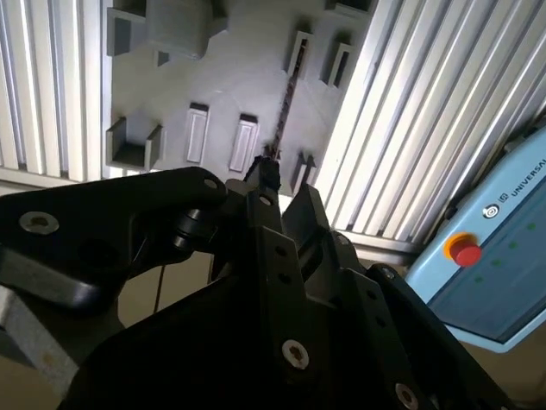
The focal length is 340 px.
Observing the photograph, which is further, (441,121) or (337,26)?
(441,121)

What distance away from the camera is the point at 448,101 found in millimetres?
333

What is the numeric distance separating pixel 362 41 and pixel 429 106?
9.6 centimetres

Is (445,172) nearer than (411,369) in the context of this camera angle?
No

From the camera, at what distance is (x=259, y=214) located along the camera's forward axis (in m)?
0.105

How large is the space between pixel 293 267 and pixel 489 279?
16.54 inches

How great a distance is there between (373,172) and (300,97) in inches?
4.63

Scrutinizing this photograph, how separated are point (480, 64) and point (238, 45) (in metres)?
0.226

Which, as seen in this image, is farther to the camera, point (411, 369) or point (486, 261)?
point (486, 261)

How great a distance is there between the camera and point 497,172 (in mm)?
337

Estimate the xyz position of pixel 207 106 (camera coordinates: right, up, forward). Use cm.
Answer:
(-6.1, 9.1, 31.5)

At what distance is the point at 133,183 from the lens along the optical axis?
90mm

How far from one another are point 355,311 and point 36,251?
70 mm

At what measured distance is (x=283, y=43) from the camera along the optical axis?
29.3cm

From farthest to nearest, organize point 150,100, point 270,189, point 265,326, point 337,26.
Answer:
point 150,100
point 337,26
point 270,189
point 265,326

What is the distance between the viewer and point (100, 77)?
0.304 m

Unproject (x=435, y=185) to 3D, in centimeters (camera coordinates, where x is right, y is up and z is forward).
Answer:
(18.1, 2.2, 38.0)

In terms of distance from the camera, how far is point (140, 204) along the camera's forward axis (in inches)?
3.33

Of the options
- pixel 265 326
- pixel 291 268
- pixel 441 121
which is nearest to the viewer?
pixel 265 326

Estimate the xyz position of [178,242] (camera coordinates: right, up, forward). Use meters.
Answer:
(-0.028, -0.011, 0.100)

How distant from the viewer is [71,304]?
6.2 centimetres

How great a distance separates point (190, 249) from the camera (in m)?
0.102

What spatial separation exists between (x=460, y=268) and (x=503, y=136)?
0.153 metres
